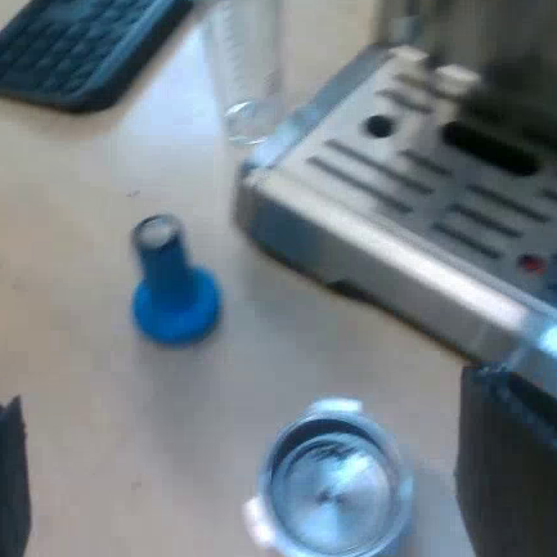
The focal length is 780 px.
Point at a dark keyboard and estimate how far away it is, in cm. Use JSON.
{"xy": [86, 17], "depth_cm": 60.5}
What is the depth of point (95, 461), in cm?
40.0
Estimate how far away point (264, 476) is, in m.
0.32
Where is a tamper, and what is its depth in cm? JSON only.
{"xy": [173, 281], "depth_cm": 40.5}
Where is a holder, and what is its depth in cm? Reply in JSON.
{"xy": [332, 486], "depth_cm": 32.9}
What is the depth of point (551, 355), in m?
0.35
